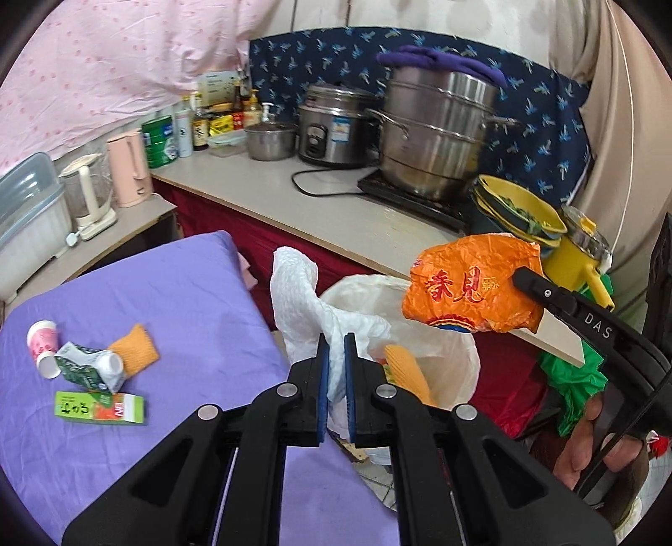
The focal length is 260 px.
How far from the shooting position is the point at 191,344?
0.32m

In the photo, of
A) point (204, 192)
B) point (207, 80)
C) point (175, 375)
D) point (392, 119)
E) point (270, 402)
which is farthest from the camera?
point (207, 80)

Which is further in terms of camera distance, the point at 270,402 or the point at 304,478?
the point at 304,478

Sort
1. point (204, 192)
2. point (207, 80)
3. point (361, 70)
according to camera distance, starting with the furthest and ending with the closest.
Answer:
point (207, 80) > point (361, 70) > point (204, 192)

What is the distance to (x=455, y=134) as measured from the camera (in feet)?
1.42

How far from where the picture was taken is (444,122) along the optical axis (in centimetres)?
42.6

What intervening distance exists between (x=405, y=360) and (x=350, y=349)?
1.032 feet

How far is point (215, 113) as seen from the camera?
2.765 ft

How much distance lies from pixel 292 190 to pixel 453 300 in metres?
0.52

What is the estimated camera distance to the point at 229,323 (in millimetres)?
356

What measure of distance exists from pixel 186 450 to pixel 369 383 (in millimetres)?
64

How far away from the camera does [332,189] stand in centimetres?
64.1

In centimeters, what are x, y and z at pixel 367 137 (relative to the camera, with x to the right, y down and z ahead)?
(9.3, -41.9, 71.9)

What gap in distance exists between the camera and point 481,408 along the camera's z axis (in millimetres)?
567

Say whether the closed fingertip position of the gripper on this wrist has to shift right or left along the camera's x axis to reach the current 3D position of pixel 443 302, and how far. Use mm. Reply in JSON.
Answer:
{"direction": "right", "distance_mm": 93}

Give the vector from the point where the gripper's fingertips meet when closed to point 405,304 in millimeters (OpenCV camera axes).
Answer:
(66, -5, 110)

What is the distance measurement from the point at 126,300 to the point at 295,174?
53.3 centimetres

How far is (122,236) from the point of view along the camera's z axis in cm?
51.5

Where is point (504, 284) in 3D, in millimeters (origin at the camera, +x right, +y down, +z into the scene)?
(135, 10, 178)

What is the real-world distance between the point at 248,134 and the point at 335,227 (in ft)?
1.70

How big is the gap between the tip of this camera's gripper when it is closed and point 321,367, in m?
0.04

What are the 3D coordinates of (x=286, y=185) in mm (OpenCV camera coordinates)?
(-131, -227, 638)

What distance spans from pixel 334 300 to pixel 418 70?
478 mm

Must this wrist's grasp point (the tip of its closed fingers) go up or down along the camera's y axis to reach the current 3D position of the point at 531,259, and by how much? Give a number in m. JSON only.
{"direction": "up", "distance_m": 0.045}

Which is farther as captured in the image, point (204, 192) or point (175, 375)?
point (204, 192)

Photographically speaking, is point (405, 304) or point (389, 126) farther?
point (389, 126)

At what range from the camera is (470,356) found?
12.79 inches
